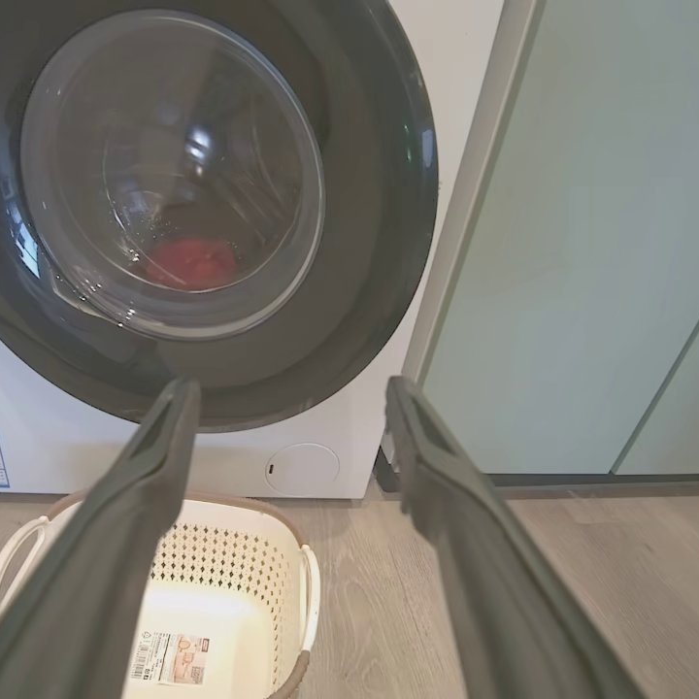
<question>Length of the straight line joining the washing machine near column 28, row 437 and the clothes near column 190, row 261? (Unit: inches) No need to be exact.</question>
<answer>approximately 13in</answer>
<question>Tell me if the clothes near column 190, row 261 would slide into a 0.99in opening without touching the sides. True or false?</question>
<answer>false</answer>
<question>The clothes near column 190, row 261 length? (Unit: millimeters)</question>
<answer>approximately 101mm</answer>
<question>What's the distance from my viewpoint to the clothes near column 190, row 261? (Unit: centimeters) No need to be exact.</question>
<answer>approximately 56cm</answer>
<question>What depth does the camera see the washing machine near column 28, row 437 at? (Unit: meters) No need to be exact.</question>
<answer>approximately 0.64m</answer>
